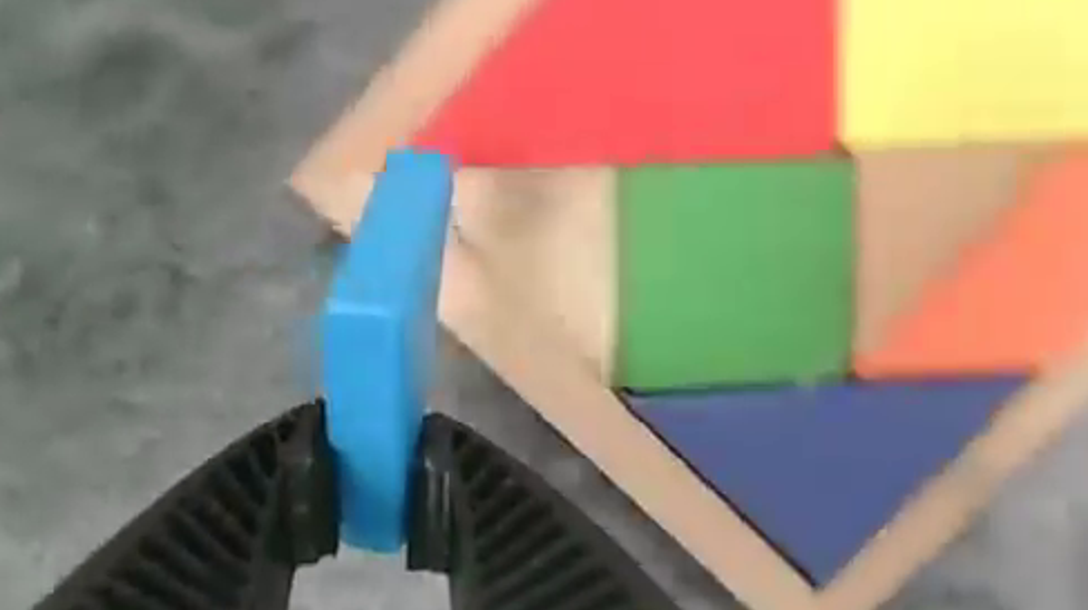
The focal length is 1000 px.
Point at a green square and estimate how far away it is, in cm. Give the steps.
Location: (738, 251)
Edge pixels: (619, 274), (852, 274)
Span in the image = 852 - 619 = 233 px
True span ≈ 3.7 cm
Distance = focal length × true span / span in the image = 1000 × 3.7 / 233 = 15.9 cm
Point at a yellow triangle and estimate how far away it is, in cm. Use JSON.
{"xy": [990, 10], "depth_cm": 15.6}
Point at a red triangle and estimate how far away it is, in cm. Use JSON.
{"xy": [678, 43], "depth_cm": 15.6}
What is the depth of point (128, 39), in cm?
15.5
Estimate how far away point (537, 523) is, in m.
0.108
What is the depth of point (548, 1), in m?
0.154
